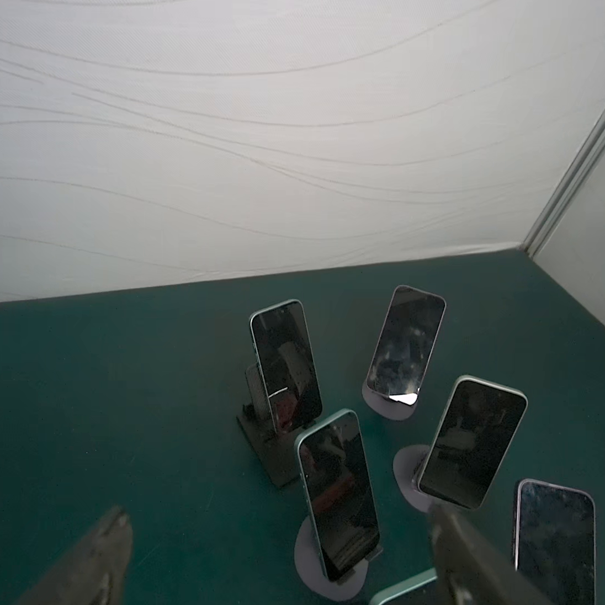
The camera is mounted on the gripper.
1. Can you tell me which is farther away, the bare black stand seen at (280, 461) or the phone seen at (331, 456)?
Farther: the bare black stand
